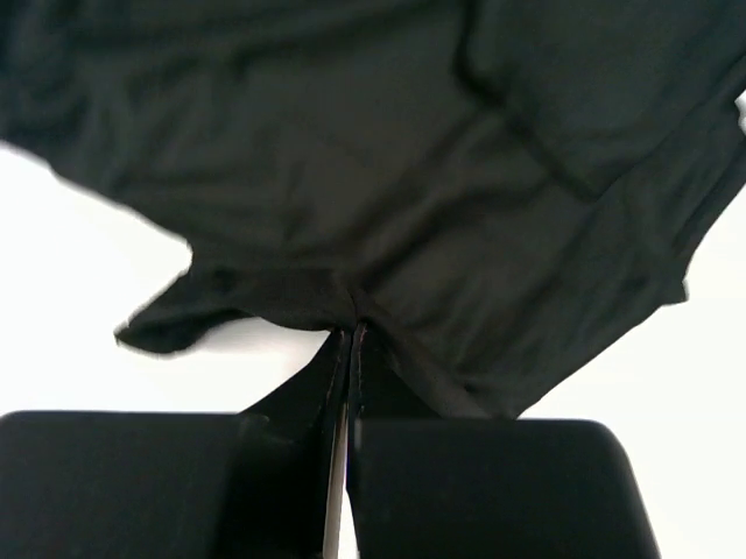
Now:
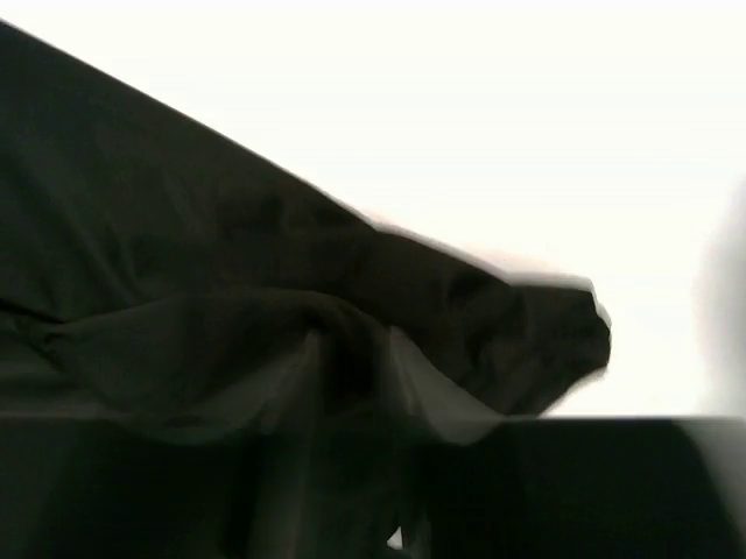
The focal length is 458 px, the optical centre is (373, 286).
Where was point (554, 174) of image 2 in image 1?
out of view
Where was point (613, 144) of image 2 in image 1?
out of view
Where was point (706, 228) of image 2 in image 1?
out of view
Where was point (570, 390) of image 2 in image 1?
out of view
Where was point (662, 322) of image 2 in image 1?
out of view
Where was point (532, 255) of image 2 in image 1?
out of view
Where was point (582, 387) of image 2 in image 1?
out of view
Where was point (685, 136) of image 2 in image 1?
out of view
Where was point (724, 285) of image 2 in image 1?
out of view
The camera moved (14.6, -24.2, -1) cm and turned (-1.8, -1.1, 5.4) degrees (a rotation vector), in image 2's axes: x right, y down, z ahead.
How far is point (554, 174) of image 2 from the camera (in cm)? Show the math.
Same point in image 1: out of view, so can't triangulate
Estimated depth: about 20.3 cm
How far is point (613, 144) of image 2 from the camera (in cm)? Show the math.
Same point in image 1: out of view, so can't triangulate
Estimated depth: about 20.2 cm
